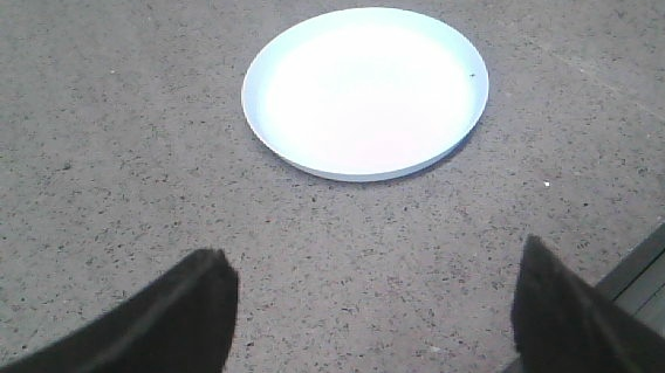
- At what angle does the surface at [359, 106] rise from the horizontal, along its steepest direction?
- 0°
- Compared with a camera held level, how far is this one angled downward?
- 51°
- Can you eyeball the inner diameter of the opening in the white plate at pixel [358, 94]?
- 17.1 cm
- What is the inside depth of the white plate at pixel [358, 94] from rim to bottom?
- 1.5 cm
